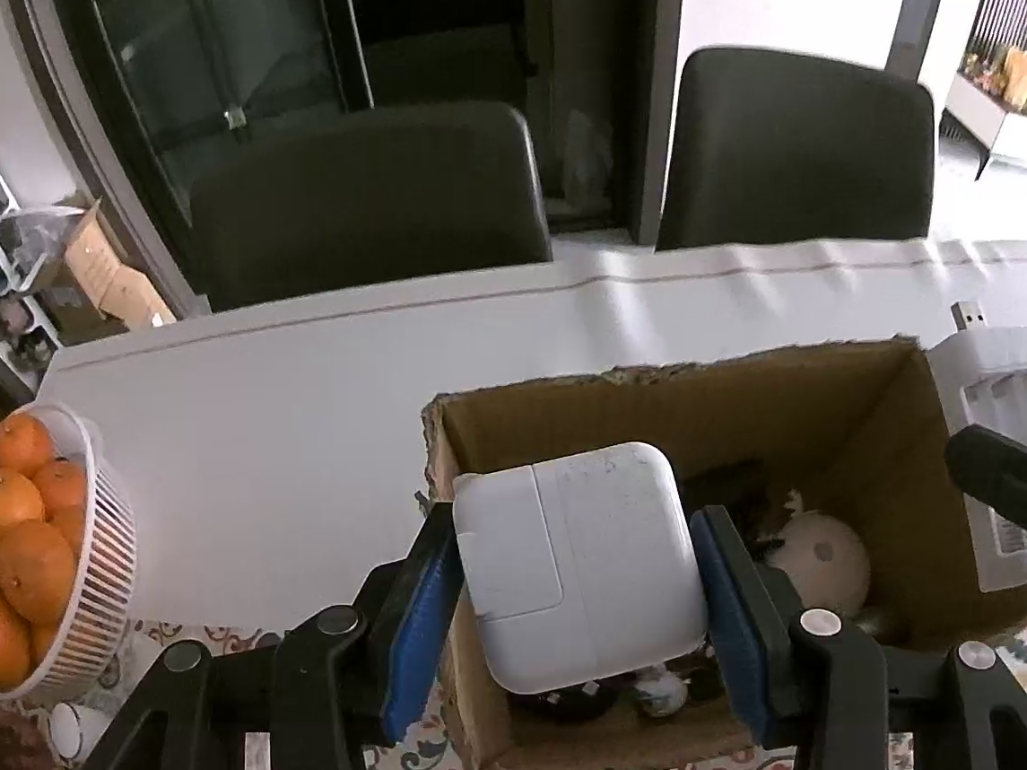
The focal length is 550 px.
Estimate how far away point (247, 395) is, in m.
0.402
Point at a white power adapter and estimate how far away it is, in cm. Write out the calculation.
Pixel: (576, 552)
Edge pixels: (468, 591), (690, 540)
Span in the image = sqrt((690 - 468)^2 + (591 - 540)^2) = 228 px
Real span: about 4.2 cm
Distance from the camera = focal length * real span / span in the image = 550 * 4.2 / 228 = 10.1 cm
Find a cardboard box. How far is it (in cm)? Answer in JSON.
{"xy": [840, 422], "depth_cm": 28.2}
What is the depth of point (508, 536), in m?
0.098
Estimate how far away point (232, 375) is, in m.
0.413
